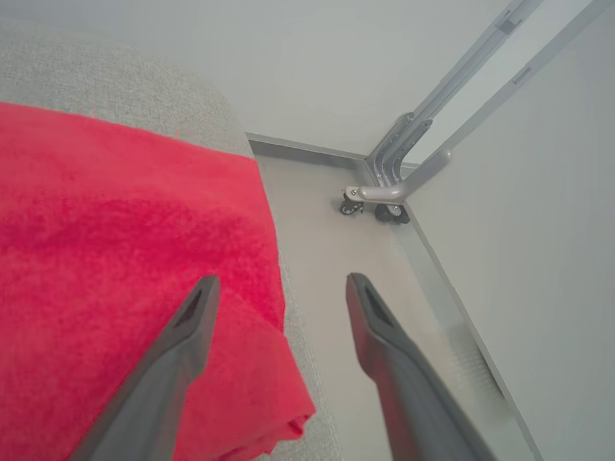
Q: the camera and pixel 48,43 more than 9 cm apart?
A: Yep
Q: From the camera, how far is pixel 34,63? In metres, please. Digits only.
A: 0.212
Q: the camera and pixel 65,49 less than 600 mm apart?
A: Yep
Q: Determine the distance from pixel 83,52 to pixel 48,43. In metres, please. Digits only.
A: 0.025
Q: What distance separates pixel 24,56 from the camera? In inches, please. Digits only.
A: 8.3
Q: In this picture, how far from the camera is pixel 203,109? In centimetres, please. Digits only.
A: 27.4
